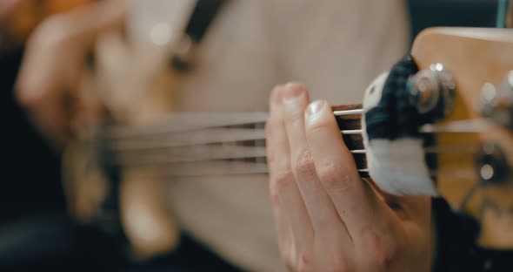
Does point (356,66) appear deeper in the image than point (349,226)? Return a boolean. Answer: True
Tell me the distance between the guitar neck @ (355,138) and point (349,226). Answer: Around 2.0 inches.
From where this photo was taken, how far away is the guitar neck? Answer: Around 14.7 inches.
Is point (336,78) further away from the camera than point (462,139)? Return a boolean. Answer: True
How far does point (356,66) sit from point (336,78)? Answer: Around 0.7 inches.
